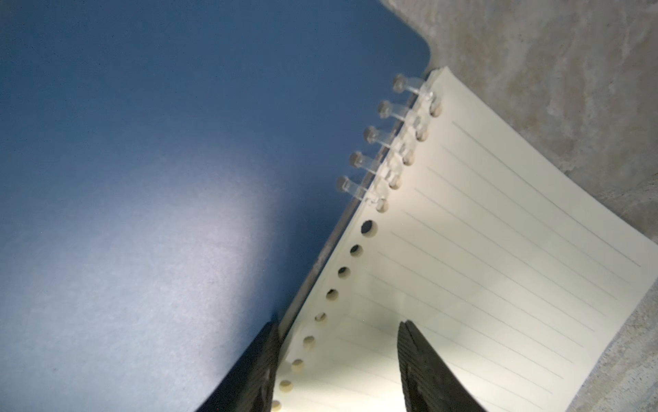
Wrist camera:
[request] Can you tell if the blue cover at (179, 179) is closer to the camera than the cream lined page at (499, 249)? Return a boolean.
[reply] true
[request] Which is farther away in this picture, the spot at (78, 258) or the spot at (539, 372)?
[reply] the spot at (539, 372)
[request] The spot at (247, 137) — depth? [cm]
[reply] 8.2 cm
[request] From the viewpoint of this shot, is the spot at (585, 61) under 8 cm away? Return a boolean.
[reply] false
